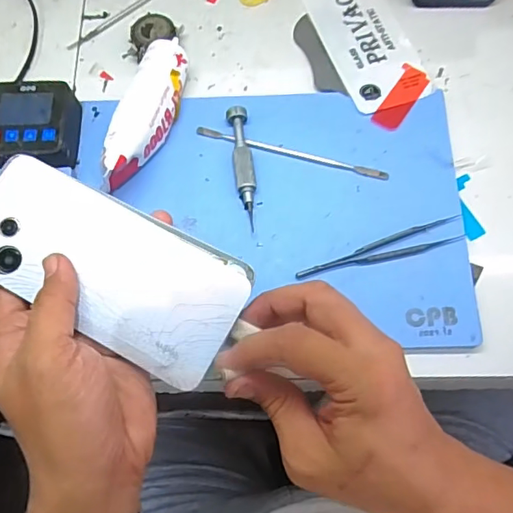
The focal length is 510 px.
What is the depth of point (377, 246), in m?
0.385
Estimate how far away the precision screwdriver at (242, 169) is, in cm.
41.2
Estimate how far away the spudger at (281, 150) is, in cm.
42.0
